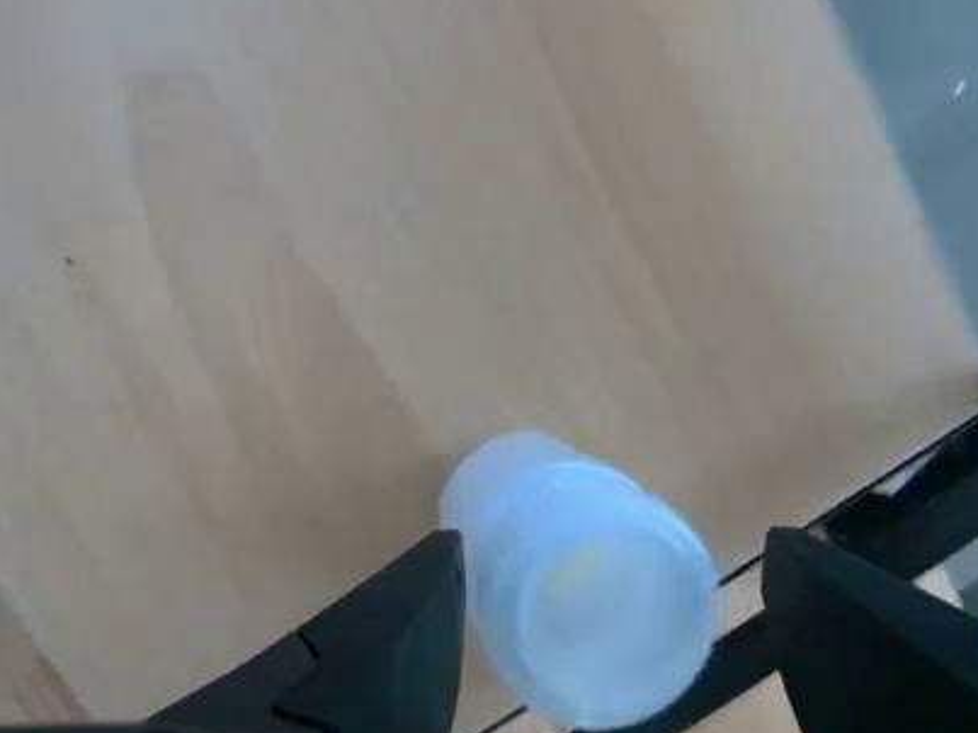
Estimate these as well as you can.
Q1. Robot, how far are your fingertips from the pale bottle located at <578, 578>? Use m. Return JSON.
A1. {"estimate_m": 0.012}

